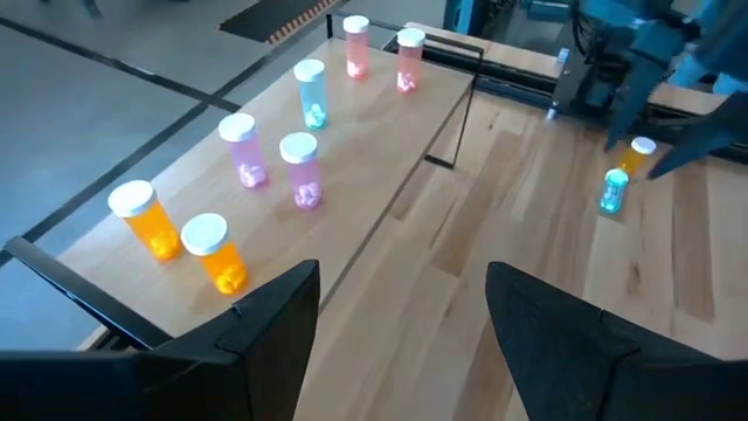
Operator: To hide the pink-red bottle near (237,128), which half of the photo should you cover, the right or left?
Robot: left
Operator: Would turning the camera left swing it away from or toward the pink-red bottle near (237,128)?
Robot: toward
